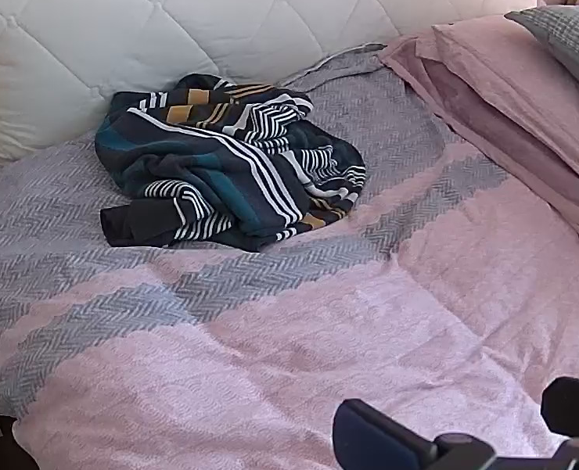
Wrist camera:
Q: Find the distance between the white quilted headboard located at <208, 23> and the point at <170, 194>. Roughly is fine.
A: 348 mm
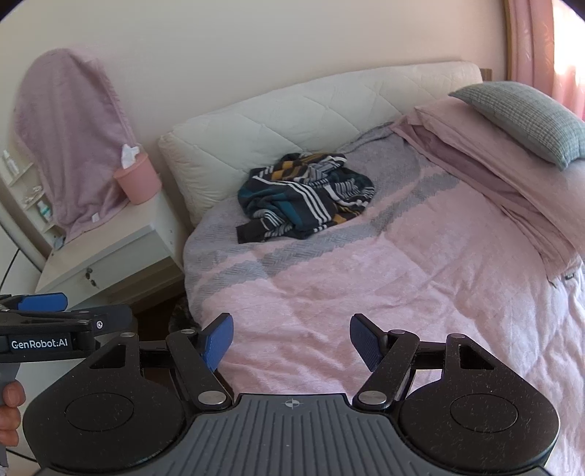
Q: Find the distance between the point at <446, 385> and the bedspread located at <366, 275>. Roughly is fine.
A: 483 mm
